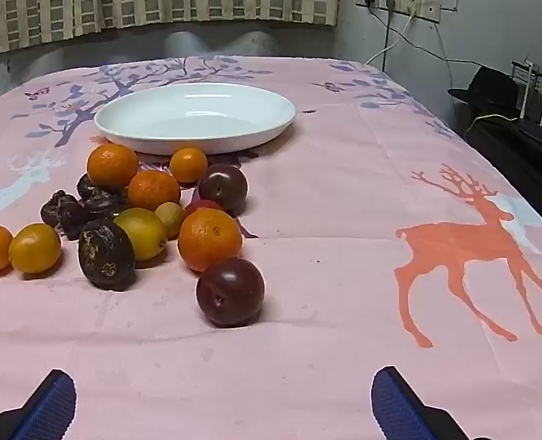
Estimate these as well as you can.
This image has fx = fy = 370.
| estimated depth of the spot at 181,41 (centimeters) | 121 |
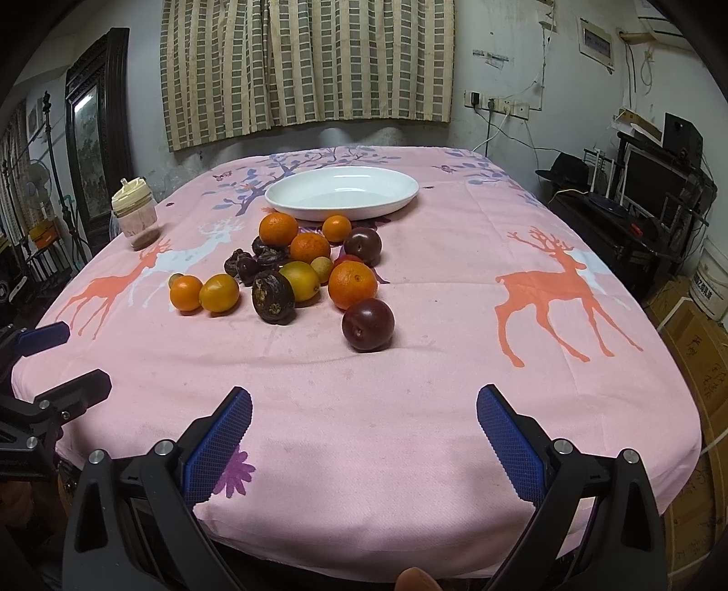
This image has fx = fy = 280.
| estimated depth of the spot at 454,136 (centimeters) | 110 |
